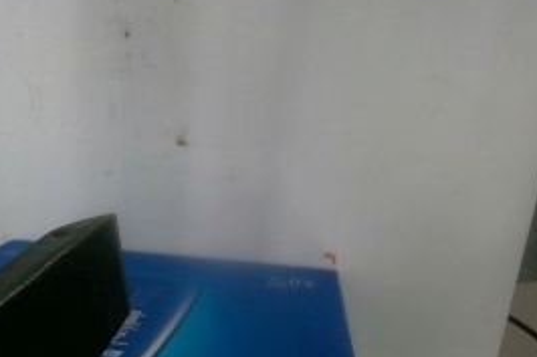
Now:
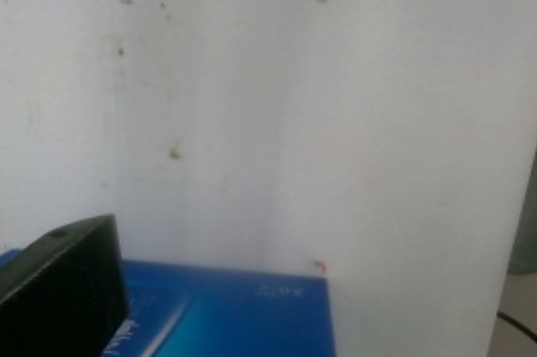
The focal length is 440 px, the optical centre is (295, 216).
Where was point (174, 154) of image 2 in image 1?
[181, 141]
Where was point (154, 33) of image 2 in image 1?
[162, 15]
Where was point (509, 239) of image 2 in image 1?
[524, 230]
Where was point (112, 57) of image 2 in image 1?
[117, 39]
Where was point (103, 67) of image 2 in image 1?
[109, 50]
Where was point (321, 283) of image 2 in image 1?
[332, 275]
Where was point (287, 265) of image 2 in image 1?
[297, 256]
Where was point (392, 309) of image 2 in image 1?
[404, 302]
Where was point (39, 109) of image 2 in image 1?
[41, 94]
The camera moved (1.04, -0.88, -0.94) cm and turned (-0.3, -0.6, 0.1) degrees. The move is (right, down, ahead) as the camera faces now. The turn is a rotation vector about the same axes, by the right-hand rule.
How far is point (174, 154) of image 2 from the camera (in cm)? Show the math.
In image 1: (181, 141)
Lens distortion: small
Corrected for the turn = (181, 141) rotated by (0.3, 0.6, -0.1) degrees = (186, 139)
Parallax in y = 139 − 154 = -15 px
Pixels from centre = 139 − 216 = -77 px
Depth = (focal length × move down − pixels from centre × move ahead) ÷ parallax = (440 × (-0.88) − (-77) × (-0.94)) ÷ (-15) = (-387.2 − 72.38) ÷ (-15) = -459.58 ÷ (-15) = 30.6 cm
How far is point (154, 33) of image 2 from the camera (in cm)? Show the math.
In image 1: (162, 15)
Lens distortion: small
Corrected for the turn = (162, 15) rotated by (0.3, 0.6, -0.1) degrees = (166, 13)
Parallax in y = 13 − 33 = -20 px
Pixels from centre = 13 − 216 = -203 px
Depth = (focal length × move down − pixels from centre × move ahead) ÷ parallax = (440 × (-0.88) − (-203) × (-0.94)) ÷ (-20) = (-387.2 − 190.82) ÷ (-20) = -578.02 ÷ (-20) = 28.9 cm
